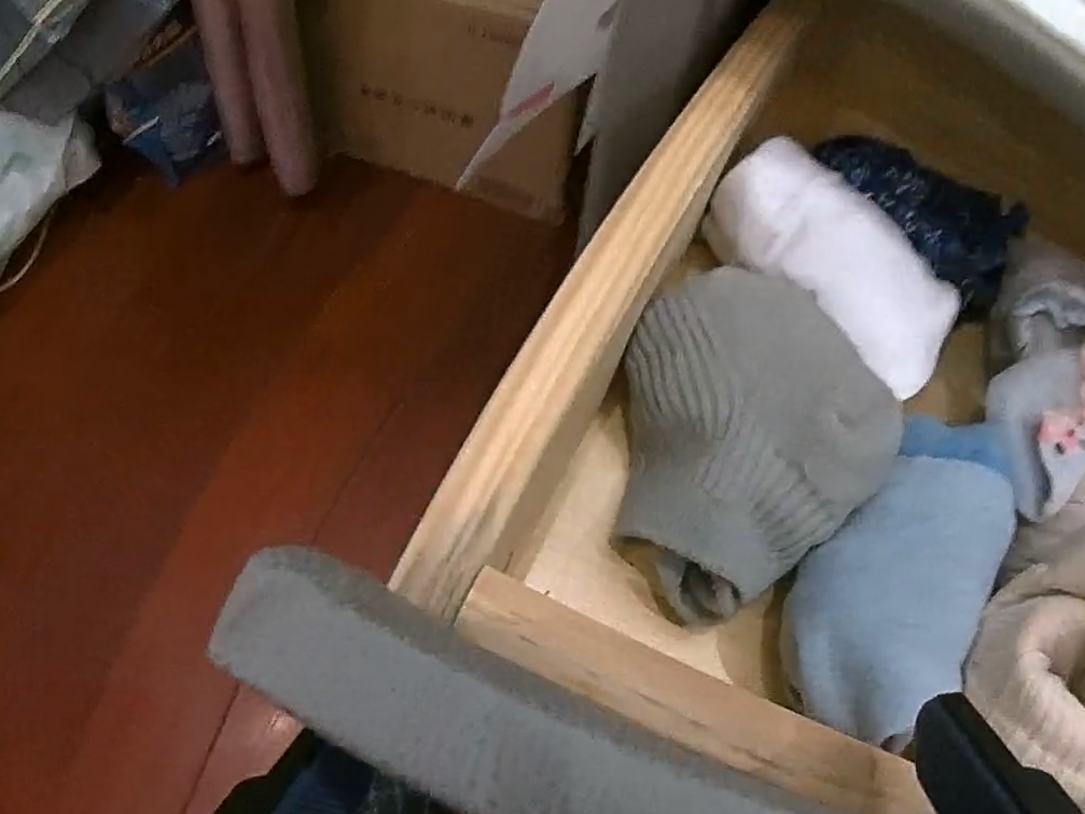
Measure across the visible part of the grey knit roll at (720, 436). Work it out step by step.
True size: about 8.3 cm
Edges: (618, 520), (844, 336)
Apparent size = sqrt((844 - 618)^2 + (520 - 336)^2) = 291 px
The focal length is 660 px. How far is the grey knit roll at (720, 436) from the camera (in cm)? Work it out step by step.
Distance = focal length * true size / apparent size = 660 * 8.3 / 291 = 18.8 cm
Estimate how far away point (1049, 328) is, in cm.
19.8
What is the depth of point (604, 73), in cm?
19.1
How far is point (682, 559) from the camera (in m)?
0.18
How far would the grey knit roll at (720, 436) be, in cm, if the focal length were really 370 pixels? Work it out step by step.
Distance = focal length * true size / apparent size = 370 * 8.3 / 291 = 10.6 cm
